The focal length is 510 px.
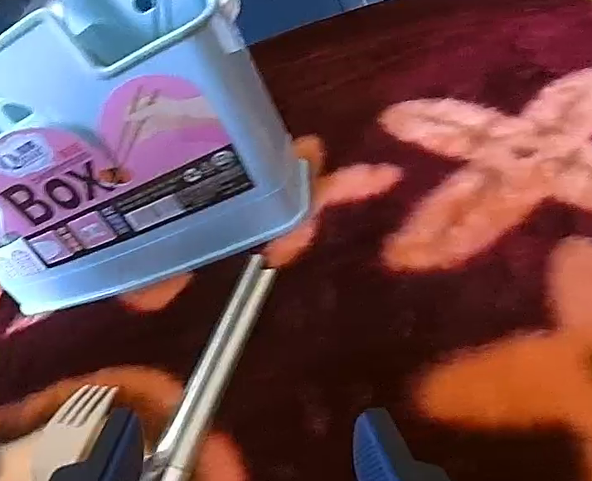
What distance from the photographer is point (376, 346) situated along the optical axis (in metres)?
0.161

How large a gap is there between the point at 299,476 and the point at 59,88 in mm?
169

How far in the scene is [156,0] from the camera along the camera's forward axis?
218 millimetres

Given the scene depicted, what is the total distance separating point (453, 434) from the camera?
0.126m

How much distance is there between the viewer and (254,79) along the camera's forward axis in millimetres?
226

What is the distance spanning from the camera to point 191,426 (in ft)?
0.517

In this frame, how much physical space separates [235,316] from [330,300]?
0.036m

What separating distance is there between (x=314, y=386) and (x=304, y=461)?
2.7cm

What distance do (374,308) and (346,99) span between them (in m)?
0.174

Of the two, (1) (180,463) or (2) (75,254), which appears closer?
(1) (180,463)

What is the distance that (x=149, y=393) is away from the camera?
0.180 m

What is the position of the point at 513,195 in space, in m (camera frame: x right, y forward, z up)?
(0.088, 0.193, 0.020)

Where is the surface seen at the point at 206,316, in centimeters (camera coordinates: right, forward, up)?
(-3.7, 20.5, -3.1)

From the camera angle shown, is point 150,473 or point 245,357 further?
point 245,357

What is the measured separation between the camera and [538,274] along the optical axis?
157 millimetres

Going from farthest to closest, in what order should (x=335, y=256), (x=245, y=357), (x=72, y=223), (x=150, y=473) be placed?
(x=72, y=223)
(x=335, y=256)
(x=245, y=357)
(x=150, y=473)

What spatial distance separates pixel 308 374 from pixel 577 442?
0.088m

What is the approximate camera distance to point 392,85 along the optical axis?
0.984 ft

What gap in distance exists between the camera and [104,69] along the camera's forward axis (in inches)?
7.12

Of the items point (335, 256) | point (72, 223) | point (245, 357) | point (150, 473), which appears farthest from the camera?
point (72, 223)

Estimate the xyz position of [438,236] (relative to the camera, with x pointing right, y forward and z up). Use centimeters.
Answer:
(5.5, 19.1, 0.2)

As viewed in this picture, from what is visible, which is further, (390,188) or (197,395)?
(390,188)

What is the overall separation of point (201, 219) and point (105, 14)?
11.5 cm
